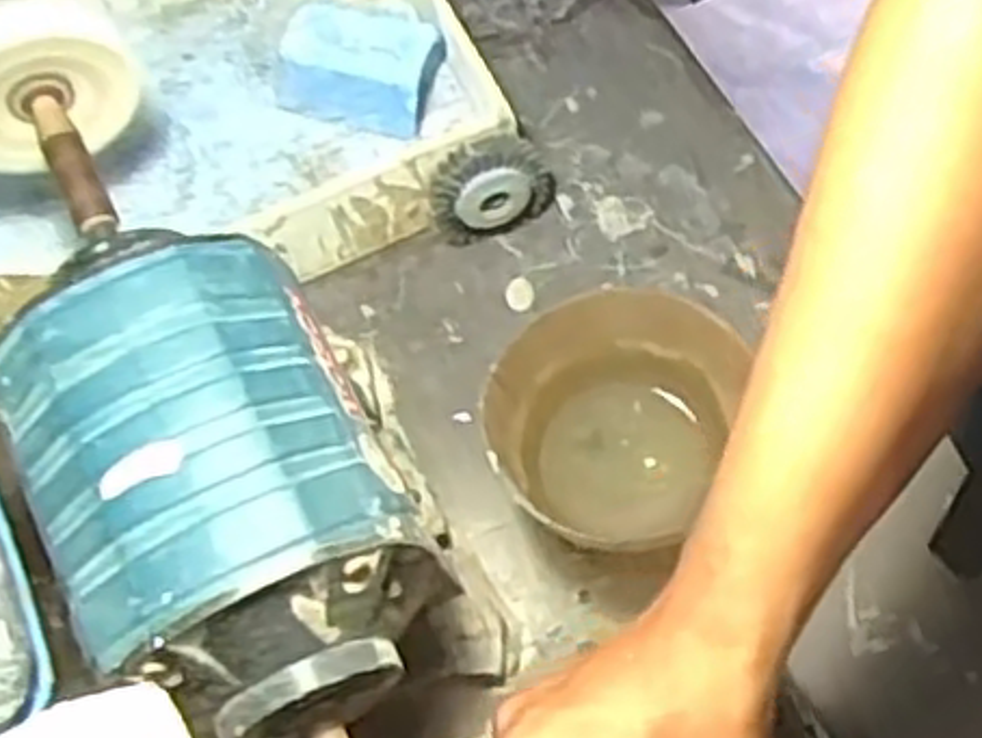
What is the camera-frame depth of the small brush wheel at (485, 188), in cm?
67.7
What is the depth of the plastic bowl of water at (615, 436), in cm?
61.0
